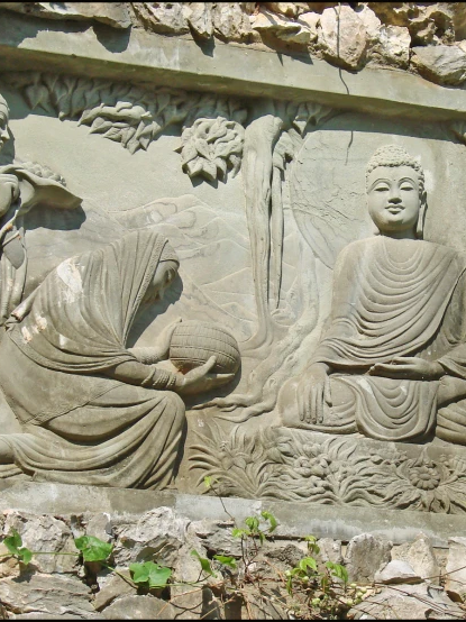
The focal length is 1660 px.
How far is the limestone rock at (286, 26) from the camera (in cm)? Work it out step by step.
Edges: (253, 17), (314, 38)
Real span ~ 37.0 cm
Span in the image = sqrt((314 - 253)**2 + (38 - 17)**2) = 65 px
Distance from the camera = focal length * real span / span in the image = 1660 * 37.0 / 65 = 944.9 cm
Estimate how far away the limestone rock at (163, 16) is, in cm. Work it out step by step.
Edges: (132, 3), (188, 32)
Real span ~ 35.6 cm
Span in the image = sqrt((188 - 132)**2 + (32 - 3)**2) = 63 px
Distance from the camera = focal length * real span / span in the image = 1660 * 35.6 / 63 = 938.0 cm
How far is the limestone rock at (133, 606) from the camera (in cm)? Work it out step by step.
Edges: (100, 613), (176, 613)
Real span ~ 35.4 cm
Span in the image = 176 - 100 = 76 px
Distance from the camera = focal length * real span / span in the image = 1660 * 35.4 / 76 = 773.2 cm
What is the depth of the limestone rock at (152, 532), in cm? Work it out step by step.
Edges: (117, 536), (186, 536)
Real span ~ 33.5 cm
Span in the image = 186 - 117 = 69 px
Distance from the camera = focal length * real span / span in the image = 1660 * 33.5 / 69 = 805.9 cm
